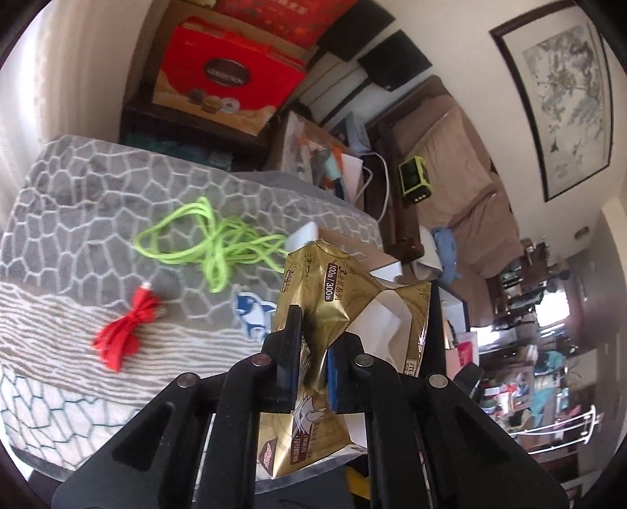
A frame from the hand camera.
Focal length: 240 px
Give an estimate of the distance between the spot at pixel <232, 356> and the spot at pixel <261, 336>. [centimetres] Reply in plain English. That's roughly 4.1 cm.
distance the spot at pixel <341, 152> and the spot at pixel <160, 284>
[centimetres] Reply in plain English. About 74.4 cm apart.
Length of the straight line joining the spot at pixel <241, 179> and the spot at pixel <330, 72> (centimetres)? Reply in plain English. Somewhere around 77.3 cm.
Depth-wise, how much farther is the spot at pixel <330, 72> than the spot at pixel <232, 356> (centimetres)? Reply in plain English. Close to 52.7 cm.
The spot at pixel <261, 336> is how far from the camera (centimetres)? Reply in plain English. Somewhere near 25.4 cm.
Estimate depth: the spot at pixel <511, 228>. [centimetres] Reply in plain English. Approximately 135.6 cm.
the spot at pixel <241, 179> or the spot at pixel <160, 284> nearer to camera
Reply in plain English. It's the spot at pixel <160, 284>.
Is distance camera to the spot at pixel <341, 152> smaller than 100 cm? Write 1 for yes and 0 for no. 1
